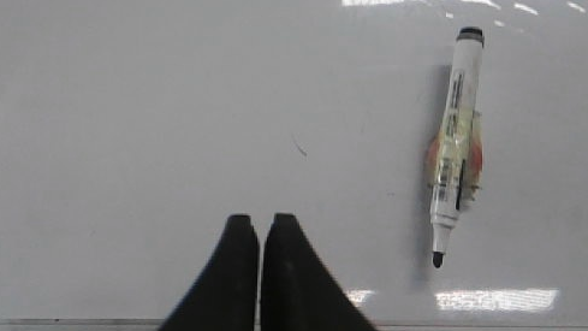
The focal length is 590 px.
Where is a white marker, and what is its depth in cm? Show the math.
Location: (455, 137)
Endpoints: (438, 266), (469, 28)
Size in the image = √((469 - 438)² + (266 - 28)²) = 240 px
Real size ≈ 14.1 cm
Distance from the camera = focal length × real size / size in the image = 590 × 14.1 / 240 = 34.7 cm
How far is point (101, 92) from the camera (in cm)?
36.6
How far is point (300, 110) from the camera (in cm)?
35.7
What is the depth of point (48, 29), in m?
0.385
